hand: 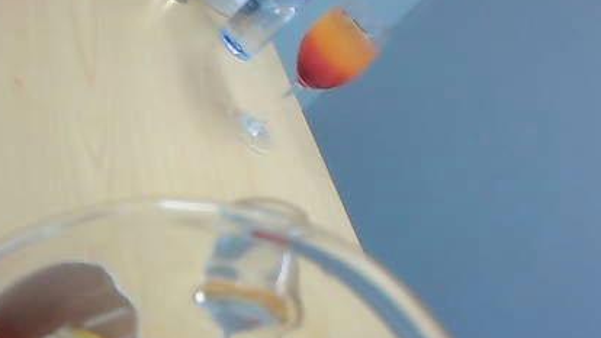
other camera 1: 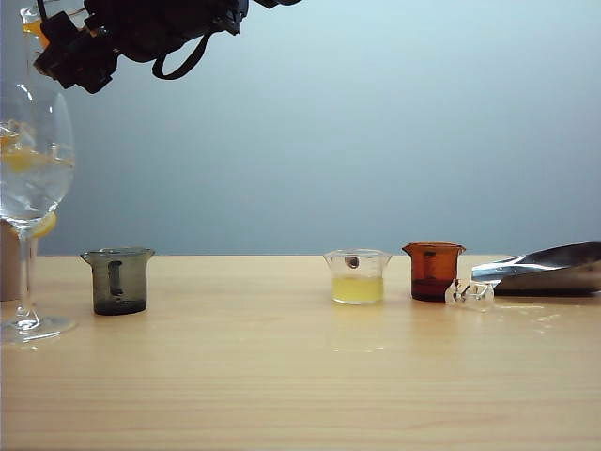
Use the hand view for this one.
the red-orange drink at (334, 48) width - 9.1cm.
